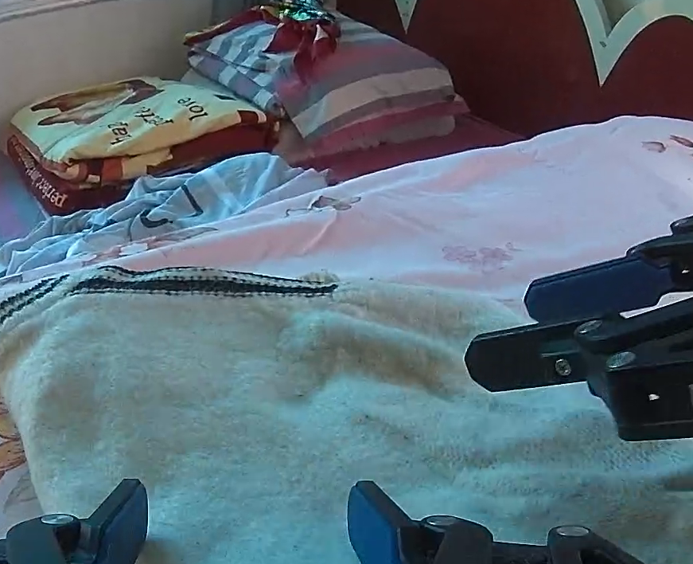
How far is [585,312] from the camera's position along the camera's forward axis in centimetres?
20.1

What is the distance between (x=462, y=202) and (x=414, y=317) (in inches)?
9.96

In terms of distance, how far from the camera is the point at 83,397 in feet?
0.59

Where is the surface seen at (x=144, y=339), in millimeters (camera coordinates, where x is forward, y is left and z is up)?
(211, 75, -21)

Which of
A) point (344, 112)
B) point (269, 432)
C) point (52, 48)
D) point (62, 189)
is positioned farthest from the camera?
point (52, 48)

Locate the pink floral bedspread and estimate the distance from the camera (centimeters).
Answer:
(527, 215), 46.8 centimeters

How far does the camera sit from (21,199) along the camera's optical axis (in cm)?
118.4

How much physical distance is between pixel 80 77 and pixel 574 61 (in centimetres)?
138.6

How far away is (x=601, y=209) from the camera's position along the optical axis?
498mm

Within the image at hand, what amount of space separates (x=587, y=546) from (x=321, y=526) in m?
0.08

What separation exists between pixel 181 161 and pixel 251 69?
14.91 inches

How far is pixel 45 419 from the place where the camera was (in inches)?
6.71

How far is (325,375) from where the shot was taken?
0.663 ft

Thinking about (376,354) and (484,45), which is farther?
(484,45)

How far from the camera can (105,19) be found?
159.7 centimetres

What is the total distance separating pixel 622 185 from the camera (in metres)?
0.56

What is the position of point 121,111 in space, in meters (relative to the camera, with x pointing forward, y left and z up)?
(1.328, 0.527, 0.426)

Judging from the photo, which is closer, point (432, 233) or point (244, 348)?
point (244, 348)
